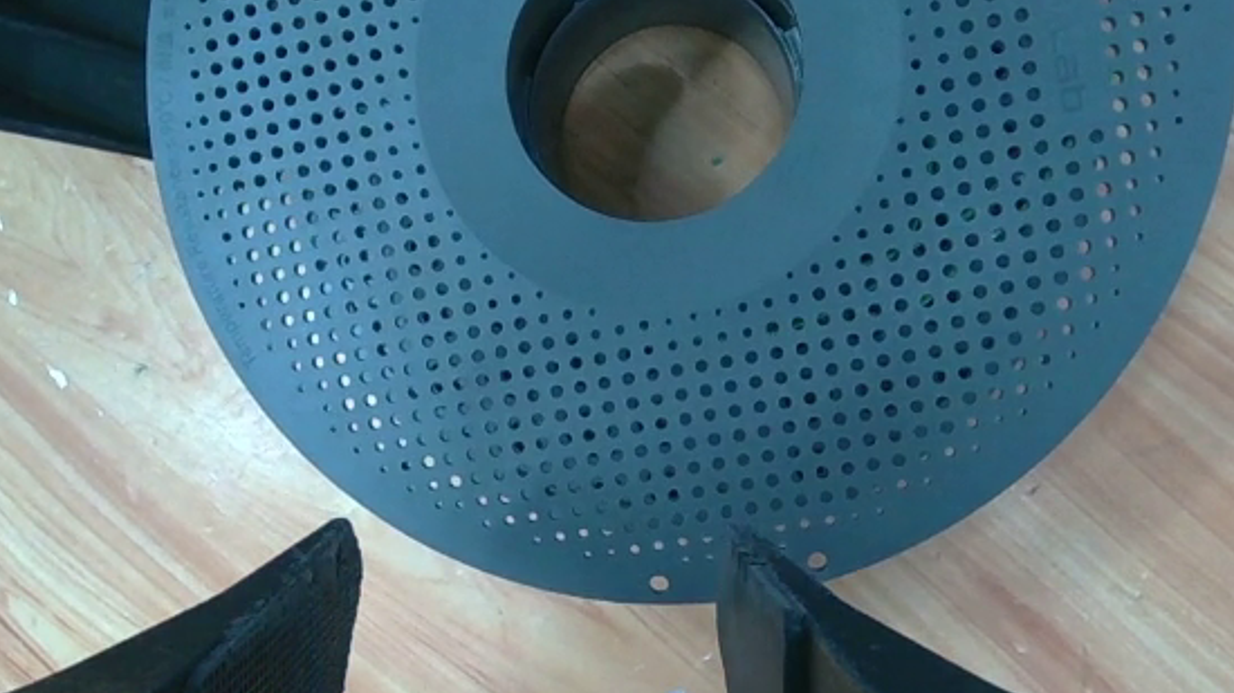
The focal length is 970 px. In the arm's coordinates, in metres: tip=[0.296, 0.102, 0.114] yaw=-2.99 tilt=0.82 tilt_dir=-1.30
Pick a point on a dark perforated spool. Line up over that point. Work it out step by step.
Dark perforated spool: at (584, 386)
Going straight down, the gripper lands at: (572, 512)
Offset right in the image ≈ 0.002 m
Offset up in the image ≈ 0.024 m
Image right, in the arm's axes = (cos(yaw), sin(yaw)) = (cos(-2.99), sin(-2.99)) = (-0.989, -0.151)
Image up, in the arm's axes = (-sin(yaw), cos(yaw)) = (0.151, -0.989)
Move = offset right * image right + offset up * image up = 0.002 * (-0.989, -0.151) + 0.024 * (0.151, -0.989) = (0.002, -0.024) m
New position = tip + move = (0.296, 0.102) + (0.002, -0.024) = (0.298, 0.078) m
Distance to move = sqrt(0.002^2 + (-0.024)^2) = 0.024 m
Lined up to begin with (within 0.02 m)? 0.024 >= 0.02, so no
